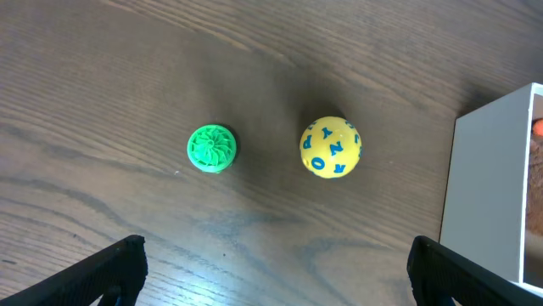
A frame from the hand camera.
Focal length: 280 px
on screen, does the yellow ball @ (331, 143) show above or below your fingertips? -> Above.
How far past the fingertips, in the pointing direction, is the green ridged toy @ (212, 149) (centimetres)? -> Roughly 19.1cm.
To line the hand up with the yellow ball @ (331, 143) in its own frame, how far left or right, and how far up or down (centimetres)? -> 5.6cm right, 3.6cm down.
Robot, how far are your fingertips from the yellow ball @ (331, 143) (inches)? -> Roughly 7.3in.
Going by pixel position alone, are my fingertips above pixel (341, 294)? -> Yes.
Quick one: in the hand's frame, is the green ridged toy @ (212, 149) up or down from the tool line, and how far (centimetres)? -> 5.2cm down.
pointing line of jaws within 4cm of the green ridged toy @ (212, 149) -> No.
